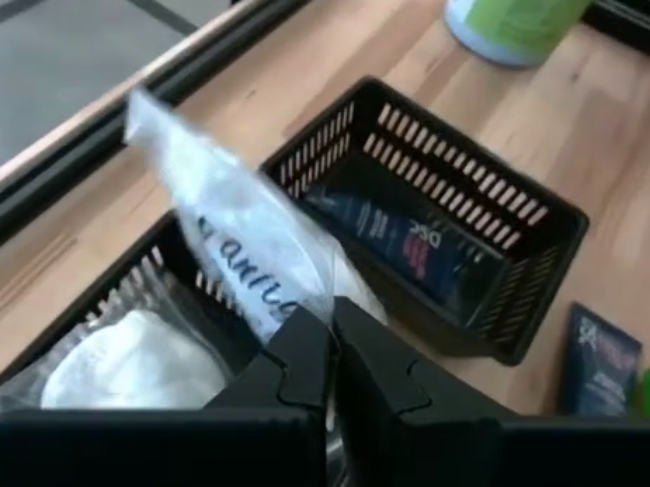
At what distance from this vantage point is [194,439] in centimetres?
3.4

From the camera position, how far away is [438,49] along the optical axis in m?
0.41

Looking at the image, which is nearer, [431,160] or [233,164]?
[233,164]

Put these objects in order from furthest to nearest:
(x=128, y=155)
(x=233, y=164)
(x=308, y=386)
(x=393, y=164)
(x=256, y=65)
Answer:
(x=256, y=65) > (x=393, y=164) > (x=128, y=155) > (x=233, y=164) > (x=308, y=386)

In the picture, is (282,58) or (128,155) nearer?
(128,155)

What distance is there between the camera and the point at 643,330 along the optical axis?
0.31 m

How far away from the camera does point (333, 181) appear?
1.017 ft

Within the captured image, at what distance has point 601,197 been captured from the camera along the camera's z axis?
36.3 centimetres

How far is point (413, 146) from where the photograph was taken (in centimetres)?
30.2

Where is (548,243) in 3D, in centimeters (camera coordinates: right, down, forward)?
(13.0, 0.0, 27.9)

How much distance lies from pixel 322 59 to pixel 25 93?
138.6 cm

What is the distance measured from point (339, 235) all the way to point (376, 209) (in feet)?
0.16

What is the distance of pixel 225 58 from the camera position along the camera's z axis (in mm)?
343

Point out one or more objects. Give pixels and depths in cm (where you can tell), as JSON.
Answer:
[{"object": "white packet", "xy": [120, 361], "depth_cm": 16.2}, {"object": "clear packet", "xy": [253, 244]}, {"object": "dark blue tube", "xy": [421, 249], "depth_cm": 28.6}]

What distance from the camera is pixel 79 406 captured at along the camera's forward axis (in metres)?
0.15

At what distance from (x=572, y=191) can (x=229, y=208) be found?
0.32m

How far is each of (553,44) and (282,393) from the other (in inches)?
17.70

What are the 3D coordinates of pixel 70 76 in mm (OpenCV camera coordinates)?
(-832, -548, 1412)
